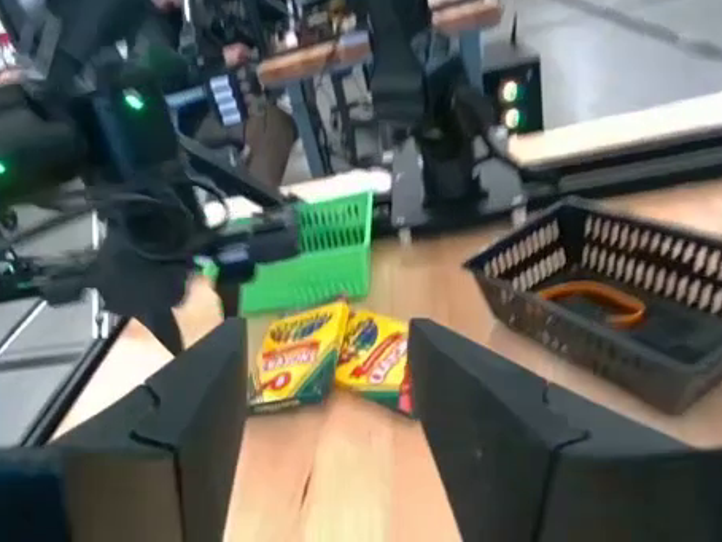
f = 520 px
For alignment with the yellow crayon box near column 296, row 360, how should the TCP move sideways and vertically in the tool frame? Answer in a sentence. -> The in-plane displacement between the gripper axis and the yellow crayon box near column 296, row 360 amounts to 0.3 cm left and 15.4 cm down.
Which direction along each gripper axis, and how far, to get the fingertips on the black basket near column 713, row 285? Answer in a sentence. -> The fingertips will meet the black basket near column 713, row 285 after a gripper-frame move of 25.3 cm right, 7.4 cm down and 19.4 cm forward.
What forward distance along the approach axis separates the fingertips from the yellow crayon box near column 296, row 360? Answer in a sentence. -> Projected onto the approach axis, the distance from the fingertips to the yellow crayon box near column 296, row 360 comes to 23.7 cm.
